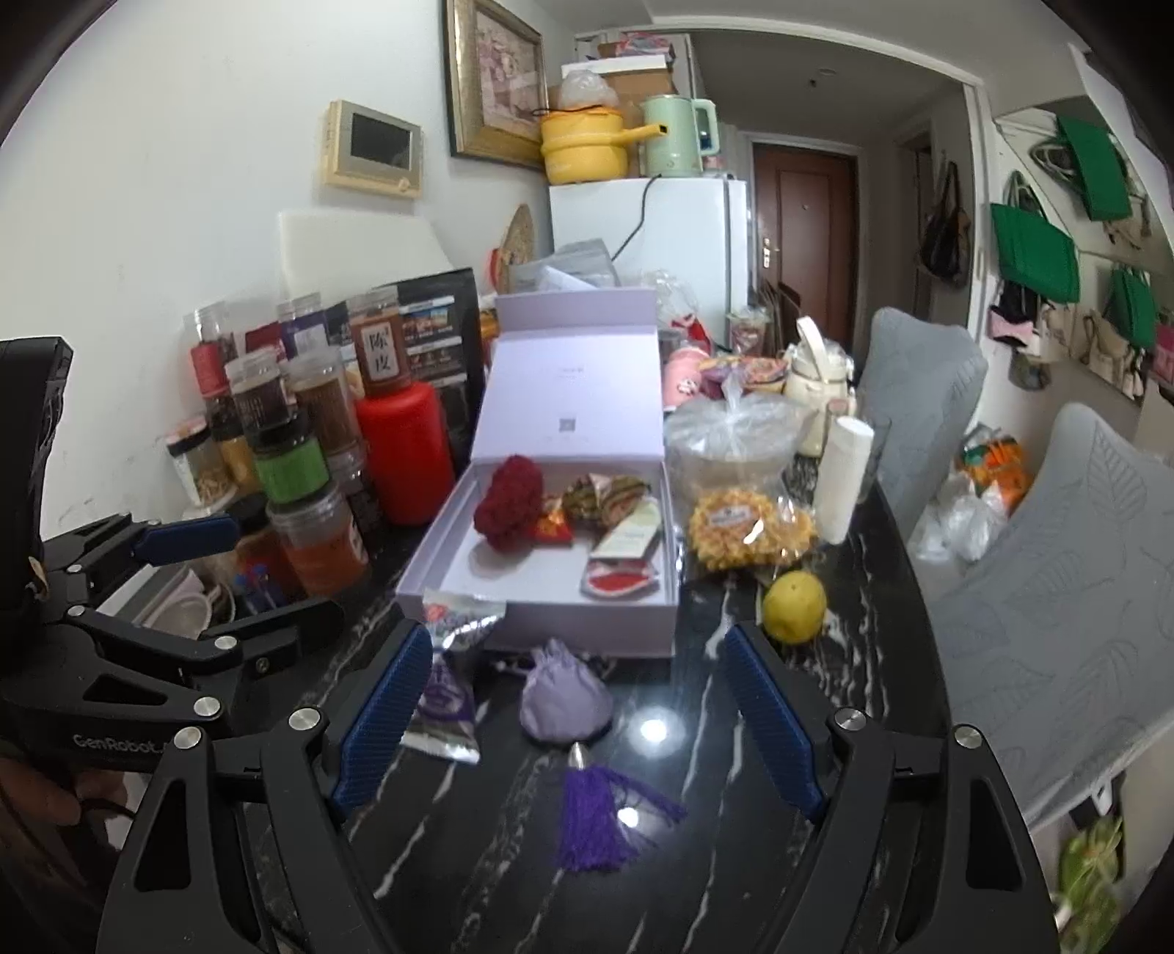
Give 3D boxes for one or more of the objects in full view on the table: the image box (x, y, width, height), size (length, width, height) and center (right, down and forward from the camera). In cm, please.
- purple drawstring pouch: [519, 639, 94, 106]; [6.8, 5.5, 3.4]; [-2.0, 15.4, 28.2] cm

